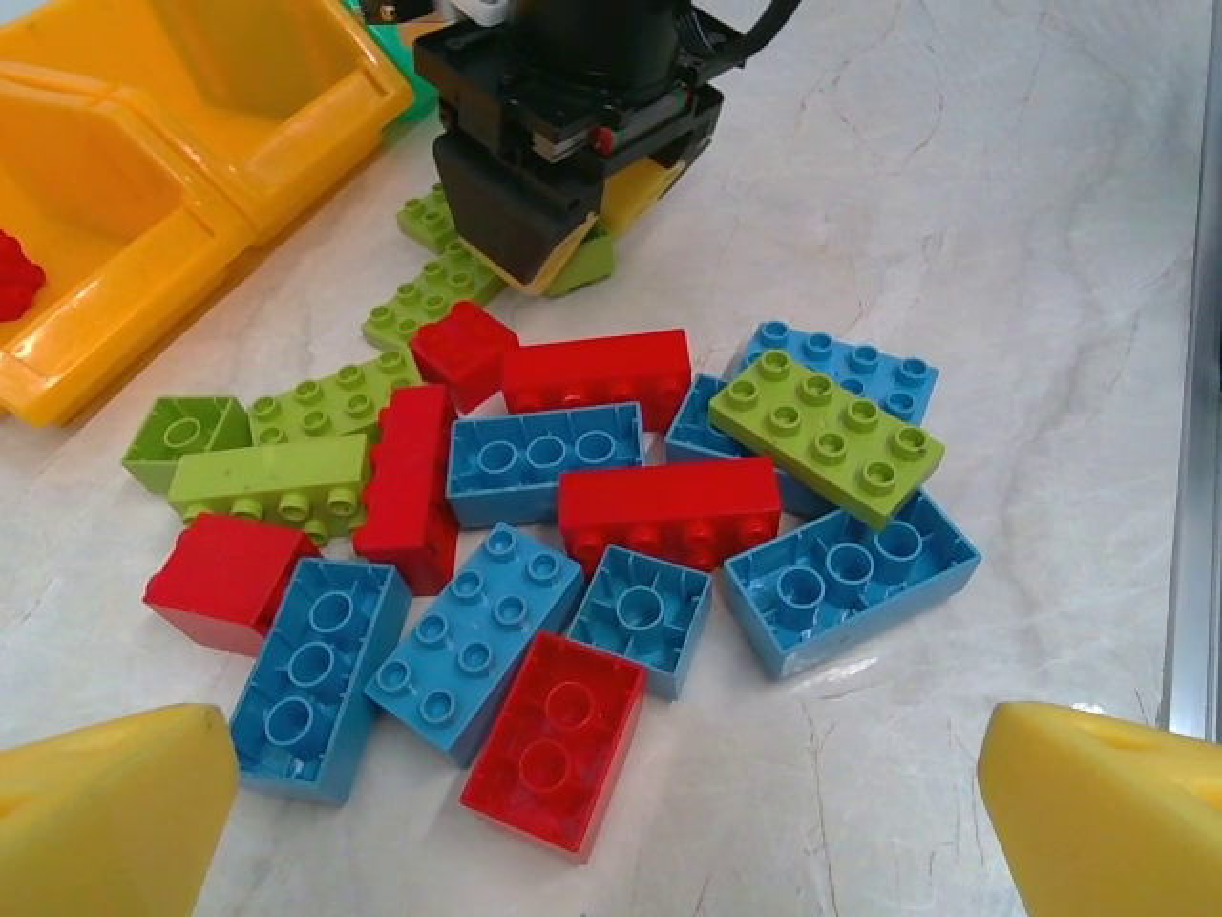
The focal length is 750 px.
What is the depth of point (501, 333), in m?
0.283
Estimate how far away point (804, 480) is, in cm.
22.0
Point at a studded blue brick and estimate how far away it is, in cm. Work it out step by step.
Pixel: (302, 717)
Edges: (279, 793), (355, 563)
Size in the image = sqrt((355 - 279)^2 + (793 - 563)^2) = 242 px
Actual size ≈ 6.4 cm
Depth = focal length * actual size / size in the image = 750 * 6.4 / 242 = 19.8 cm
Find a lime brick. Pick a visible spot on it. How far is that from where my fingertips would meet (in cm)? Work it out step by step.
Where the fingertips would meet: at (606, 744), depth ≈ 9.3 cm
Lime brick: at (783, 409), depth ≈ 22.4 cm
Forward = object depth - fingertip depth = 22.4 - 9.3 = 13.1 cm
Right of the fingertips ≈ 5.4 cm
Down from the fingertips ≈ -5.0 cm
Total distance = sqrt(forward^2 + right^2 + down^2) = sqrt(13.1^2 + 5.4^2 + (-5.0)^2) = 15.0 cm
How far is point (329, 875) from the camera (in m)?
0.195
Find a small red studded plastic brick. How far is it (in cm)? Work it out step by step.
Pixel: (548, 765)
Edges: (522, 833), (602, 651)
Size in the image = sqrt((602 - 522)^2 + (833 - 651)^2) = 199 px
Actual size ≈ 4.7 cm
Depth = focal length * actual size / size in the image = 750 * 4.7 / 199 = 17.7 cm
